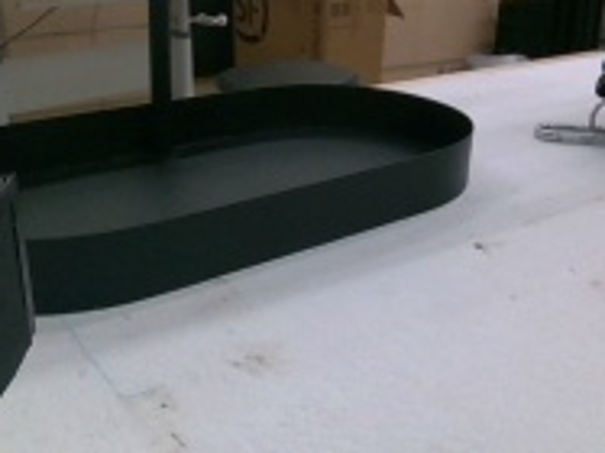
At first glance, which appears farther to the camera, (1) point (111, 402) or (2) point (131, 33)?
(2) point (131, 33)

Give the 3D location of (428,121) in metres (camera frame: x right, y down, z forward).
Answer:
(0.077, -0.065, 0.428)

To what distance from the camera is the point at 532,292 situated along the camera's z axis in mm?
276

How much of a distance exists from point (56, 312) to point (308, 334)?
0.09 metres

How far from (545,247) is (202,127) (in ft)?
0.71

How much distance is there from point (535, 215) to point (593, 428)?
154 millimetres

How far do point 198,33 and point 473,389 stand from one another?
99.22 inches

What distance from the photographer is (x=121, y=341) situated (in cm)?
24.1

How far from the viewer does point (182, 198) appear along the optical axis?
1.167ft

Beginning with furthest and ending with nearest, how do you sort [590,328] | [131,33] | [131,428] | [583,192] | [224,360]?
[131,33]
[583,192]
[590,328]
[224,360]
[131,428]

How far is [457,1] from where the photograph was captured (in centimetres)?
328.6

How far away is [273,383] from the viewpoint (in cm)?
22.2

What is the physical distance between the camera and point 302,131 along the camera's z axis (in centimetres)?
46.0

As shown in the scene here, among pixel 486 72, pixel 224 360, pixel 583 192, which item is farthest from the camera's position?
pixel 486 72

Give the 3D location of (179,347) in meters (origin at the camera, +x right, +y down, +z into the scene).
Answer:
(-0.041, 0.040, 0.239)

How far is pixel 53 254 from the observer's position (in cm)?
24.6

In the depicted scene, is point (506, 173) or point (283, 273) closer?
point (283, 273)

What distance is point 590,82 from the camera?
1.990 feet

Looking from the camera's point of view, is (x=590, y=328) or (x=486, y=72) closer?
(x=590, y=328)

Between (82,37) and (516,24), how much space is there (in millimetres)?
2047

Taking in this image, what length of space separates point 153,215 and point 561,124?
29.0cm

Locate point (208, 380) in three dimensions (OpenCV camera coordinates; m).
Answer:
(-0.029, 0.047, 0.222)

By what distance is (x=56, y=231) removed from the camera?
12.52 inches
